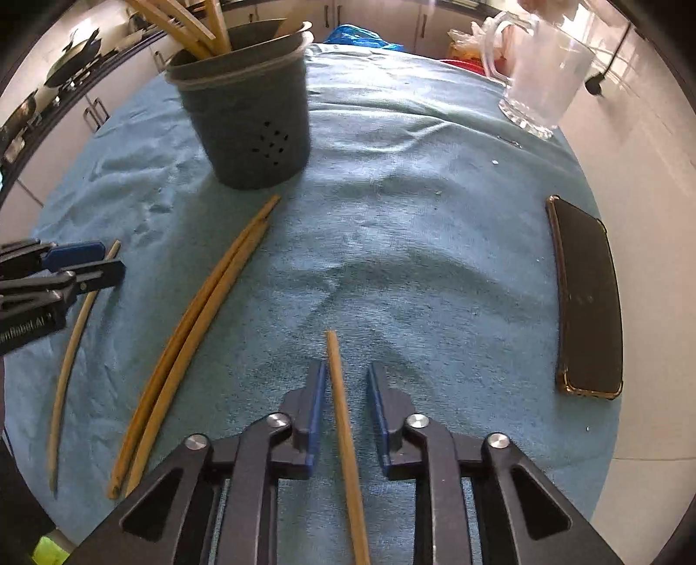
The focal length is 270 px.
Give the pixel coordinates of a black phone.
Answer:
[587,296]

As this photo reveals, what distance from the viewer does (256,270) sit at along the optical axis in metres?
0.146

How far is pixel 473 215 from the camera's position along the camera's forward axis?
0.161 metres

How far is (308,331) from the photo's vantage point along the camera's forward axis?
0.135 metres

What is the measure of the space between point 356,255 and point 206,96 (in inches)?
4.75

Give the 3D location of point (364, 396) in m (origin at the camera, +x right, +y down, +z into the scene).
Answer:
(0.011, 0.047, 0.125)

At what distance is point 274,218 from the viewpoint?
157 millimetres

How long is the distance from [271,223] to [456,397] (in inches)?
5.74

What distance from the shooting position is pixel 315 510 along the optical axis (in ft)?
0.341

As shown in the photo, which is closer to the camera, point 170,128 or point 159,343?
point 159,343

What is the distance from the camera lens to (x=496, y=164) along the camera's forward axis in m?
0.180

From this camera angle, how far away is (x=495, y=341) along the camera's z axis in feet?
0.439

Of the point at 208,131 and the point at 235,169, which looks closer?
the point at 208,131

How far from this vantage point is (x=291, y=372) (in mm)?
128

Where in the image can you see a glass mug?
(540,73)

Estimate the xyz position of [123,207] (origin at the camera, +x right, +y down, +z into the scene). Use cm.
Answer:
(-19.2, -8.1, 16.4)

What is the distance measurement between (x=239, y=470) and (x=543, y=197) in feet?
0.881

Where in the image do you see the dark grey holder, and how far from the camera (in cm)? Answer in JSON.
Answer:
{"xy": [252, 121], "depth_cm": 11.3}

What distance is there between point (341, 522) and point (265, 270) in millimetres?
144

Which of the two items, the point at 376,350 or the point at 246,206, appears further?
the point at 246,206
